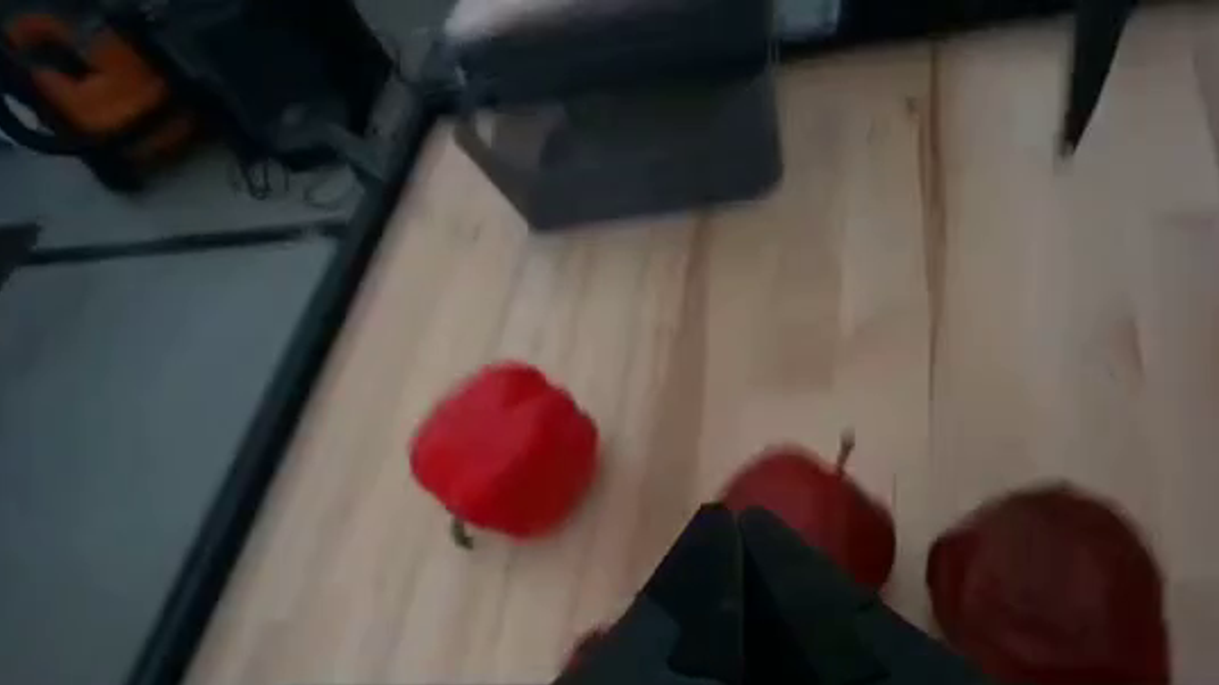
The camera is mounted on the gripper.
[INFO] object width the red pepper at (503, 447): 8 centimetres
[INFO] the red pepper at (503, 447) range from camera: 33 centimetres
